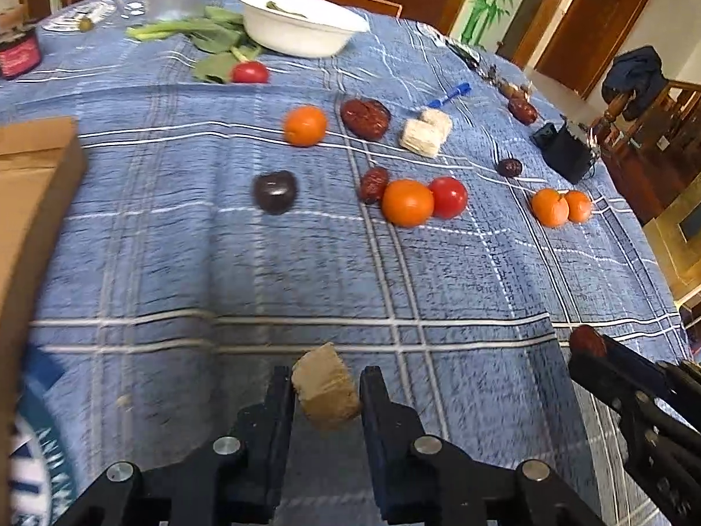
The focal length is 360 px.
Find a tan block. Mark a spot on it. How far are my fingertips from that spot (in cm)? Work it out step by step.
Where the fingertips would meet: at (326, 376), depth ≈ 13.1 cm
Tan block: at (326, 387), depth ≈ 10.4 cm
Forward = object depth − fingertip depth = 10.4 − 13.1 = -2.7 cm
Right of the fingertips ≈ 0.0 cm
Down from the fingertips ≈ -0.4 cm
Total distance = √(forward² + right² + down²) = √((-2.7)² + 0.0² + (-0.4)²) = 2.7 cm
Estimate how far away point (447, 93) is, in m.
0.364
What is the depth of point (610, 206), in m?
0.313
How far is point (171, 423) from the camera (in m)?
0.135
